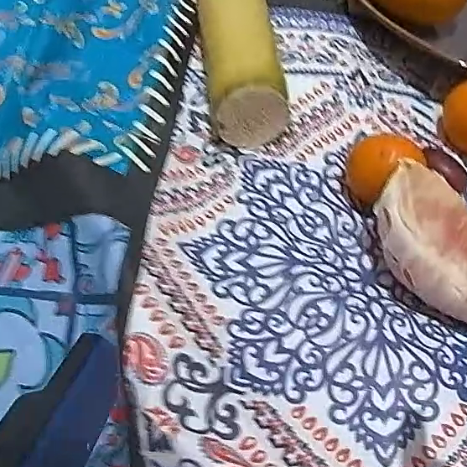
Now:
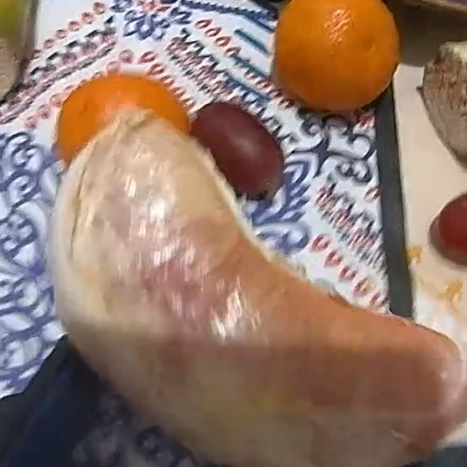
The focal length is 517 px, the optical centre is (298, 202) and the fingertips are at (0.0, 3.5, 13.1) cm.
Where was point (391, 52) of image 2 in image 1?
out of view
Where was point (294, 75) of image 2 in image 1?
[459, 135]
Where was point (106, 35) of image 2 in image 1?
[335, 104]
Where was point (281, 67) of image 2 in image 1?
[448, 129]
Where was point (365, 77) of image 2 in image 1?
out of view
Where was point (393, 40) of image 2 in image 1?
out of view
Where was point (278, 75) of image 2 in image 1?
[444, 134]
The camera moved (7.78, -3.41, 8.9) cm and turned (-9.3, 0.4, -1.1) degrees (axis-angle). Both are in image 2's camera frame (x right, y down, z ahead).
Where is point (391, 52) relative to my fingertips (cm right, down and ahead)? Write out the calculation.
Match in image 1: out of view, so can't triangulate
Depth ≈ 13.9 cm
Right of the camera ≈ 2.6 cm
Down from the camera ≈ -4.2 cm
From the fingertips = (right, down, depth) - fingertips = (2.6, -4.2, 13.9) - (0.0, 3.5, 13.1) = (2.6, -7.7, 0.8) cm
Between the fingers? no
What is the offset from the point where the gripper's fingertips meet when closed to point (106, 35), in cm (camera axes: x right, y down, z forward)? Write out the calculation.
Match in image 1: (335, 104)
Lens distortion: too large to triangulate
Depth ≈ 14.8 cm
Right of the camera ≈ -6.0 cm
Down from the camera ≈ -5.2 cm
From the fingertips = (right, down, depth) - fingertips = (-6.0, -5.2, 14.8) - (0.0, 3.5, 13.1) = (-6.0, -8.7, 1.7) cm
Between the fingers? no
